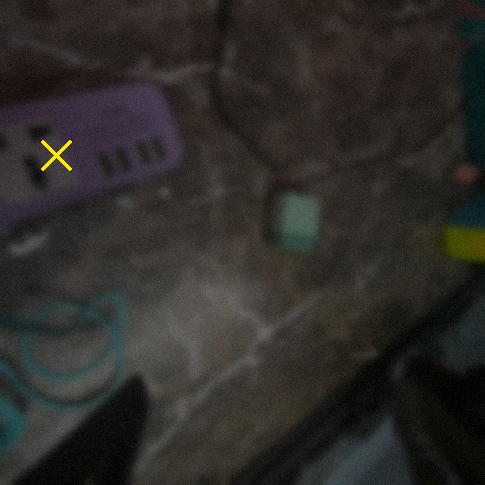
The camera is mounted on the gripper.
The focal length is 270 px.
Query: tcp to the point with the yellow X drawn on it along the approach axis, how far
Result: 8.6 cm
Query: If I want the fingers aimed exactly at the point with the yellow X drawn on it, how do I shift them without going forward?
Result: Left 11.3 cm, up 5.8 cm
